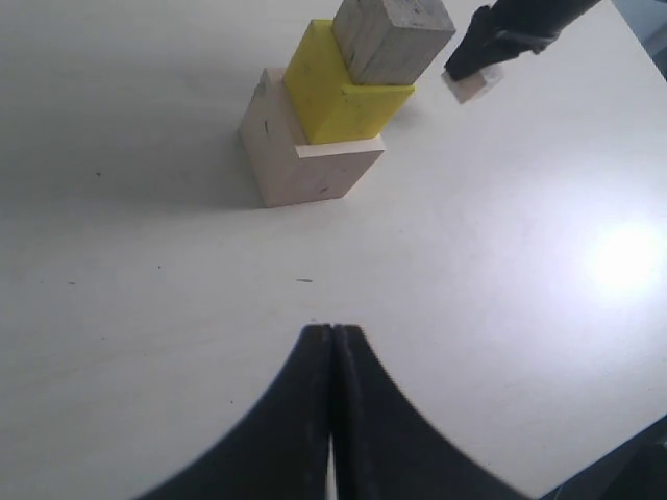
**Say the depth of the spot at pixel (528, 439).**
Around 17.0in.

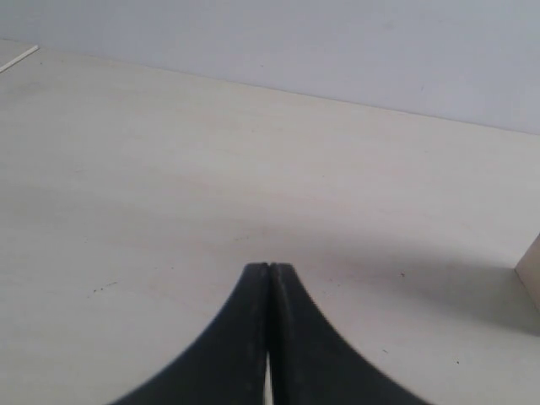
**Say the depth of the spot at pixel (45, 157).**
Around 17.3in.

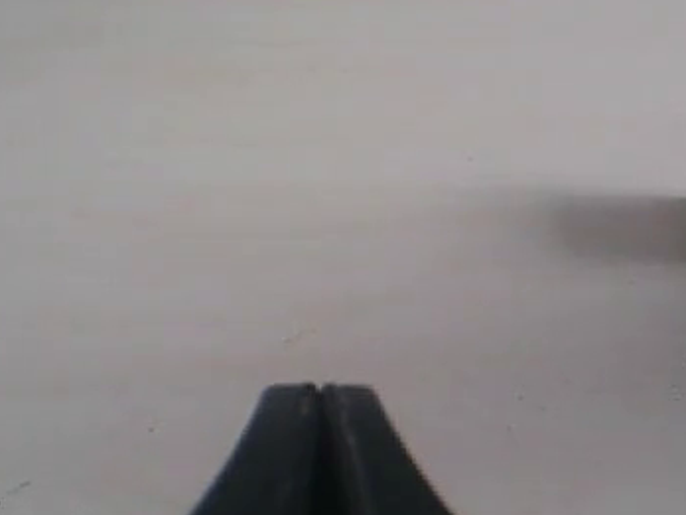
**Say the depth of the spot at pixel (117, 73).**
Around 21.6in.

